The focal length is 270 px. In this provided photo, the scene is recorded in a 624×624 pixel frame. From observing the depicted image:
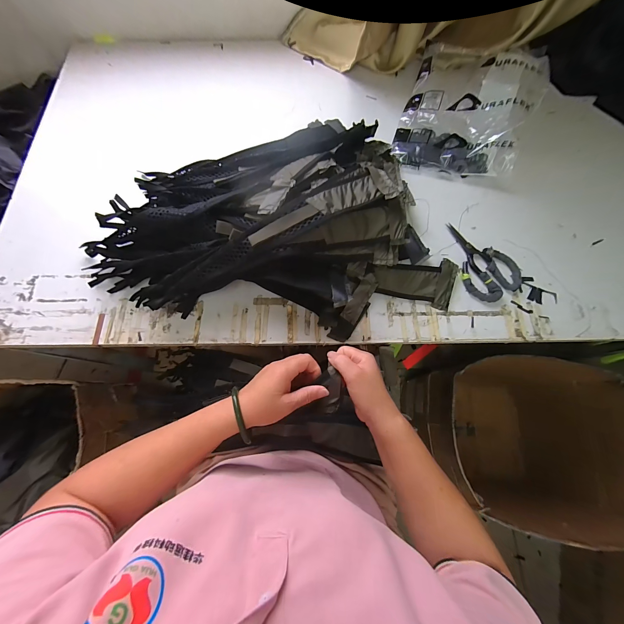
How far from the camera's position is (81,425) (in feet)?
2.213

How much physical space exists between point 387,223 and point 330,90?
0.482 metres

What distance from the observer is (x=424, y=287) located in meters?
0.536

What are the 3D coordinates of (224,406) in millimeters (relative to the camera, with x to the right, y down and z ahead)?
(-115, 125, 359)

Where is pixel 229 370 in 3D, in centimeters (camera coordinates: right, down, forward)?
(-16.8, 11.8, 55.5)

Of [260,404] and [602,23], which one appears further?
[602,23]

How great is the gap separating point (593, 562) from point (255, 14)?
1.900m

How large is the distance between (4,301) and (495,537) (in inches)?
63.42

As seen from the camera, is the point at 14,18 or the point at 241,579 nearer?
the point at 241,579

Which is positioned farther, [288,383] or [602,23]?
[602,23]

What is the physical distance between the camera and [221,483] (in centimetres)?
30.7

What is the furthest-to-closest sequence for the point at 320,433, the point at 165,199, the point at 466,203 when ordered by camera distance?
the point at 466,203
the point at 165,199
the point at 320,433

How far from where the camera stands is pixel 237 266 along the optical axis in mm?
467

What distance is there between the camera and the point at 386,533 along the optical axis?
0.936ft

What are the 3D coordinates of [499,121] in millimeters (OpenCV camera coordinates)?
(381, -387, 552)

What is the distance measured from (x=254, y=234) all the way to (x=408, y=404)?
0.853 meters

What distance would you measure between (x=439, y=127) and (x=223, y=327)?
26.09 inches

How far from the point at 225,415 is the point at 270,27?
982 millimetres

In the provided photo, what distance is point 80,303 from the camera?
0.537 meters

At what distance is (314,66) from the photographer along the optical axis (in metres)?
0.730

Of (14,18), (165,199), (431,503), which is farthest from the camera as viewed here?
(14,18)

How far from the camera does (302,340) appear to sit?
0.516 m

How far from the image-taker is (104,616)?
165 millimetres
